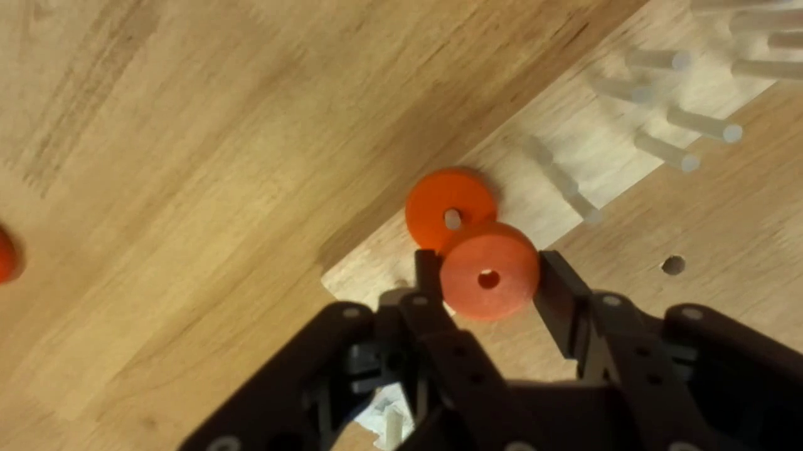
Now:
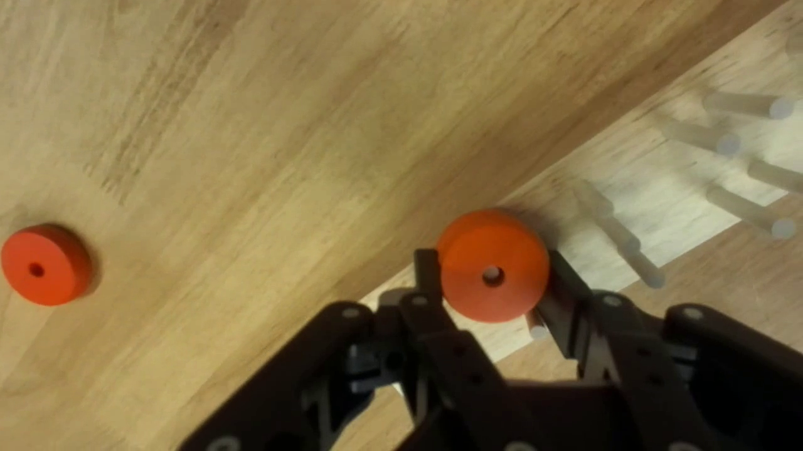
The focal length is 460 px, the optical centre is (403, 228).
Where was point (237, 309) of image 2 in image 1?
[158, 294]
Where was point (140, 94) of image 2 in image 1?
[58, 97]
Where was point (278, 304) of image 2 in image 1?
[196, 290]
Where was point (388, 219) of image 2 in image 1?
[294, 217]
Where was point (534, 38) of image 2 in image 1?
[414, 67]
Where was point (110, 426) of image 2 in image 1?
[39, 401]
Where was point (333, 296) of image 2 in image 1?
[249, 283]
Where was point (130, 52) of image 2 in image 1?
[46, 58]
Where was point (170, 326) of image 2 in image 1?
[95, 309]
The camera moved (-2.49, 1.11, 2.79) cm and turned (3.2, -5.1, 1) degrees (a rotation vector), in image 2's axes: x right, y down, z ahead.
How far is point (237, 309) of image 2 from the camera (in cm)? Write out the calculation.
Same point in image 1: (158, 294)
Lens distortion: small
With the camera's turn undone = (158, 294) rotated by (-3.2, 5.1, -1) degrees = (208, 321)
Parallax in x = 208 − 237 = -29 px
Pixels from centre = 208 − 403 = -195 px
Depth = (focal length × move right − pixels from centre × move ahead) / parallax = (460 × (-2.49) − (-195) × 2.79) / (-29) = (-1145.4 − (-544.05)) / (-29) = -601.35 / (-29) = 20.7 cm
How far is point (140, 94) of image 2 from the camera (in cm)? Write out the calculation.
Same point in image 1: (58, 97)
Lens distortion: small
With the camera's turn undone = (58, 97) rotated by (-3.2, 5.1, -1) degrees = (120, 136)
Parallax in y = 136 − 94 = 42 px
Pixels from centre = 136 − 228 = -92 px
Depth = (focal length × move down − pixels from centre × move ahead) / parallax = (460 × 1.11 − (-92) × 2.79) / 42 = (510.6 − (-256.68)) / 42 = 767.28 / 42 = 18.3 cm
